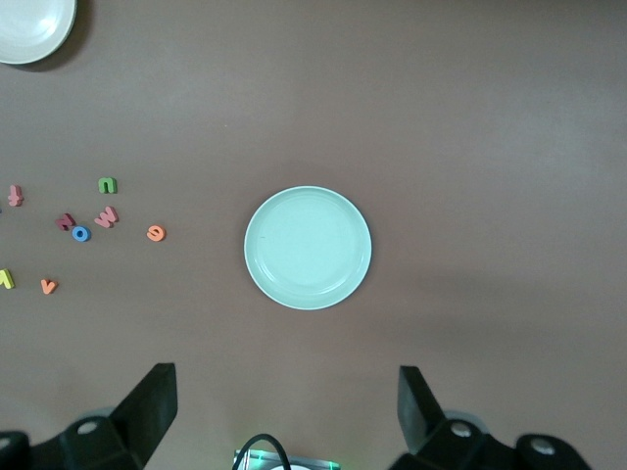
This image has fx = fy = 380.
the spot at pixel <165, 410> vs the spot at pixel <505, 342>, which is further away The spot at pixel <505, 342>.
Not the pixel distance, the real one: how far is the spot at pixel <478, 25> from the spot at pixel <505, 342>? 19.8 in.
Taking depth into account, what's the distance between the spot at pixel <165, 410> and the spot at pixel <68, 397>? 28.3 in.
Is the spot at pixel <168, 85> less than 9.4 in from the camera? No.
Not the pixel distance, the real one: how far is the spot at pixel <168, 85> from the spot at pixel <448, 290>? 21.7 in.
